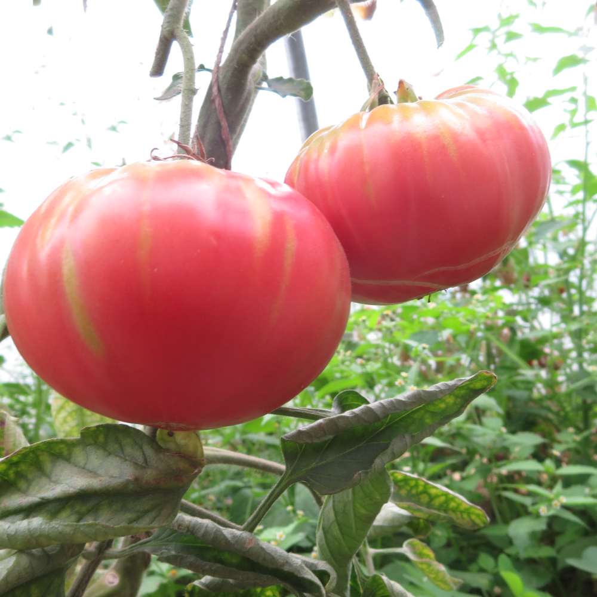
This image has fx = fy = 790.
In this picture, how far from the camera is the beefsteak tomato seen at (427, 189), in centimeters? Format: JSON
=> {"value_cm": 25.7}
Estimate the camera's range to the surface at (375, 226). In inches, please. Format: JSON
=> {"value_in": 10.3}
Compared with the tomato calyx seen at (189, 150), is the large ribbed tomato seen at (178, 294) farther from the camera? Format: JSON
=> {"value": false}
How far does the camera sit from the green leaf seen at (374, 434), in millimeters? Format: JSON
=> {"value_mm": 273}
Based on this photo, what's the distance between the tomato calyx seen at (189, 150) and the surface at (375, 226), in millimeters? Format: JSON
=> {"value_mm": 66}
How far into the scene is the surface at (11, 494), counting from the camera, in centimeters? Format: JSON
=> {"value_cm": 24.4}
